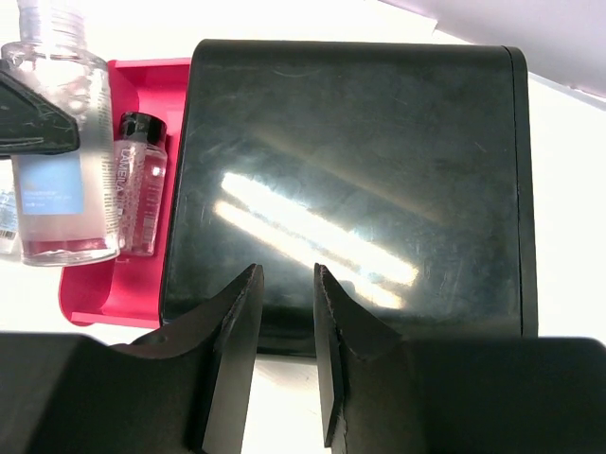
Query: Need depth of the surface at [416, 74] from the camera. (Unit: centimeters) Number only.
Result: 20.3
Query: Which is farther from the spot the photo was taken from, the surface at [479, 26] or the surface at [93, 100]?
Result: surface at [479, 26]
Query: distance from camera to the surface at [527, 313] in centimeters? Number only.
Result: 17.7
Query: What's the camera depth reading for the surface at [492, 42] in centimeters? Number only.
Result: 40.7
